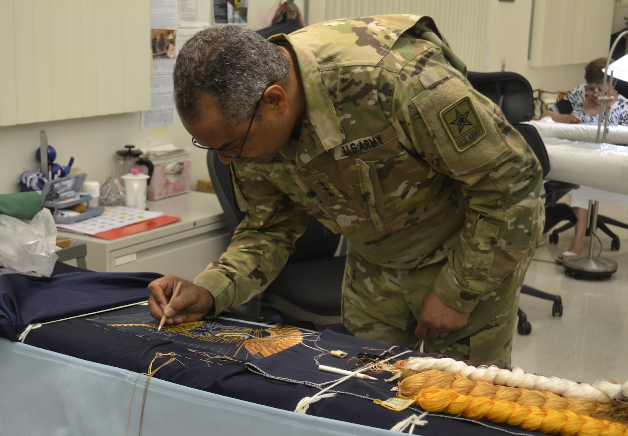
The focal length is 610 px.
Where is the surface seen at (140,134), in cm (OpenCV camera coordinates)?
(-79, -38, 280)

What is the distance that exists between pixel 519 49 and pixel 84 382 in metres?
6.39

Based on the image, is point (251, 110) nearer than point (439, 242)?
Yes

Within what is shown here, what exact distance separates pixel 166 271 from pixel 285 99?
1365mm

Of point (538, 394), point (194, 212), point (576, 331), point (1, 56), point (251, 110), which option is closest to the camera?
point (538, 394)

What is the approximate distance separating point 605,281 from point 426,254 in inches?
119

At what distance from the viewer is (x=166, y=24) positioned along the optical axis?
2.78 meters

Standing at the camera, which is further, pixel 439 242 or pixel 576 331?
pixel 576 331

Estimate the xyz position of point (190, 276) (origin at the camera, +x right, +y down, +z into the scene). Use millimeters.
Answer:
(-488, 232, 2420)

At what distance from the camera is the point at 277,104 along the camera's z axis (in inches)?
42.6

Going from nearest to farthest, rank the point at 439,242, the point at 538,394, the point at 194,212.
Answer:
1. the point at 538,394
2. the point at 439,242
3. the point at 194,212

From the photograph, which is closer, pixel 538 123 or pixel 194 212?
pixel 194 212

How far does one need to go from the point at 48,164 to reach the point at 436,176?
5.42ft

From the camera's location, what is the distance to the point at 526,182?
116 centimetres

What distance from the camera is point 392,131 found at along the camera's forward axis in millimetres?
1173

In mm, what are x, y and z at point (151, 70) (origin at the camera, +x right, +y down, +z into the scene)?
(-729, -663, 2744)

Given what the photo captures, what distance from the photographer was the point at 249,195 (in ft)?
4.70

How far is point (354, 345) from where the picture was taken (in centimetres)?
114

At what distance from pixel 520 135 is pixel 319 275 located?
133 cm

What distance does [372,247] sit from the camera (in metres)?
1.37

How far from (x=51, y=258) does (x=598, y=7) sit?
844 centimetres

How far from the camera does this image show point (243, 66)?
3.32ft

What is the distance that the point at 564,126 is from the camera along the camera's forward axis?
3.49 meters
